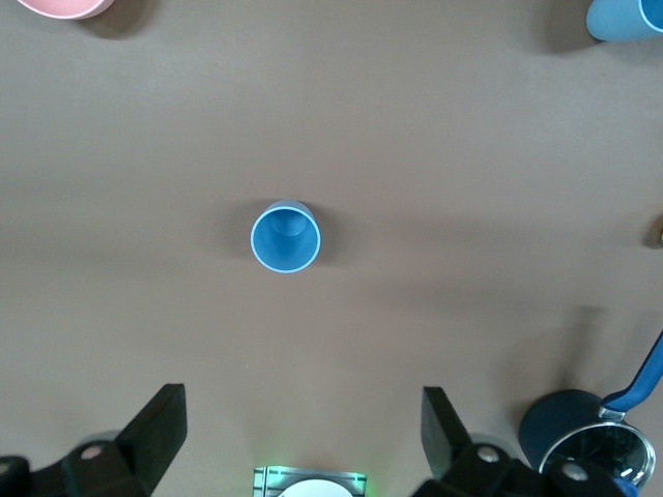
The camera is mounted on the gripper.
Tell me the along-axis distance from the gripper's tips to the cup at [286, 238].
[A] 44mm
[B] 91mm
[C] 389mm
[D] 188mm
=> [C]
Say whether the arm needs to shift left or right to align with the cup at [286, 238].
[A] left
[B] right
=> [A]
